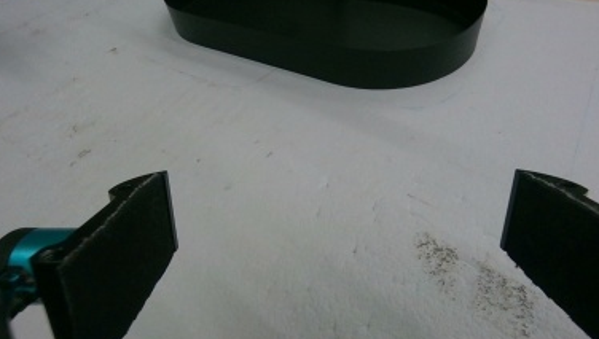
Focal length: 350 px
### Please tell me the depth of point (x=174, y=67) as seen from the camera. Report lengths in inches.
11.5 inches

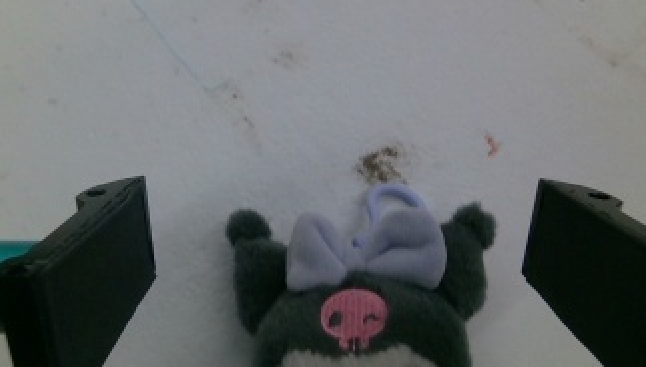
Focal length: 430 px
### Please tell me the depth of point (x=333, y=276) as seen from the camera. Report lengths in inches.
4.7 inches

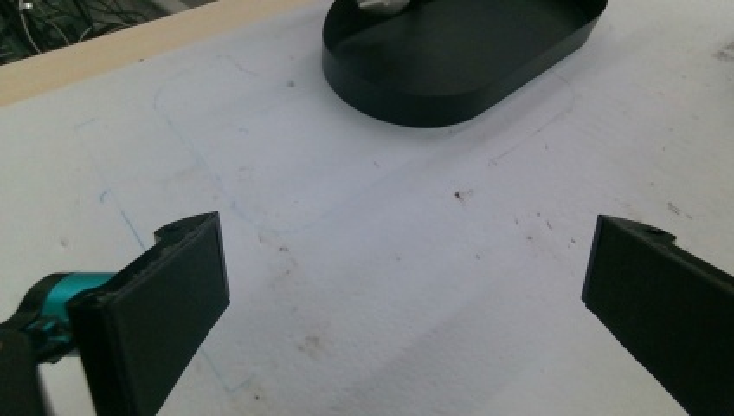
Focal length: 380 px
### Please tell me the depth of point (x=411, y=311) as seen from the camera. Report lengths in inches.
7.7 inches

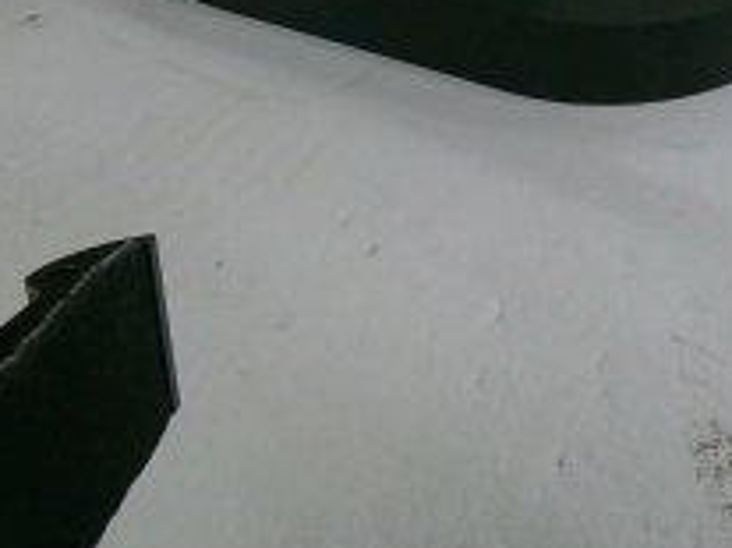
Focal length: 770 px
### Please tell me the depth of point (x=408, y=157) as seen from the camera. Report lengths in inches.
9.4 inches

